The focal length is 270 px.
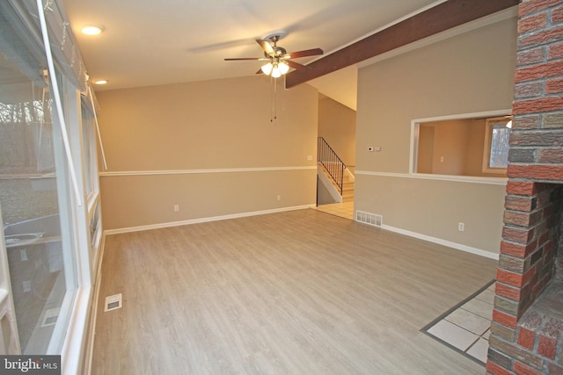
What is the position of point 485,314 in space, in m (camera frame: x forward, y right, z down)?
(2.34, 1.78, 1.12)

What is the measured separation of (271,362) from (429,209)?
3533 millimetres

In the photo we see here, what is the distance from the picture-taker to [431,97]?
4.07m

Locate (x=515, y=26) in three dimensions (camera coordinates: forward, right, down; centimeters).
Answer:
(310, 271, -187)

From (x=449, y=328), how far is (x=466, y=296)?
68 centimetres

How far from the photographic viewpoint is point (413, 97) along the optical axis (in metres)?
4.31

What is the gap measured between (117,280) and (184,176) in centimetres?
257

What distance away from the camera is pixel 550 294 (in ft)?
4.63

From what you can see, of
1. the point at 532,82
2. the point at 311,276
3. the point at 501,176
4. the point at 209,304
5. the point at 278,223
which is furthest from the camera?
the point at 278,223

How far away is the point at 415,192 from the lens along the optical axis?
14.5 feet

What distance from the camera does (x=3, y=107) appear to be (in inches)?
41.6

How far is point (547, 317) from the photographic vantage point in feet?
4.08

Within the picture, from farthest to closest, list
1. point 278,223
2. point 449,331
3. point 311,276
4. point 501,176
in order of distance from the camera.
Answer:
1. point 278,223
2. point 501,176
3. point 311,276
4. point 449,331

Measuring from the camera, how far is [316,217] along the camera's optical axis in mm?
5902

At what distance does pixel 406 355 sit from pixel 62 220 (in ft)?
8.75

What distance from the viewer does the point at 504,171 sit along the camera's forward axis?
13.8 feet

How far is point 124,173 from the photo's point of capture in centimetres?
472

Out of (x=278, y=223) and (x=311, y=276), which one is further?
(x=278, y=223)

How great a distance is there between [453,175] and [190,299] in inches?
169

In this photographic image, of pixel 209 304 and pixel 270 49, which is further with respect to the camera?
pixel 270 49

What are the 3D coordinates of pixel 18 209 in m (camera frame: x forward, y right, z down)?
(1.16, -1.14, 0.10)

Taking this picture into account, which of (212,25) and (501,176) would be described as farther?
(501,176)

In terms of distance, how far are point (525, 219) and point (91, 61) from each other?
13.1 feet
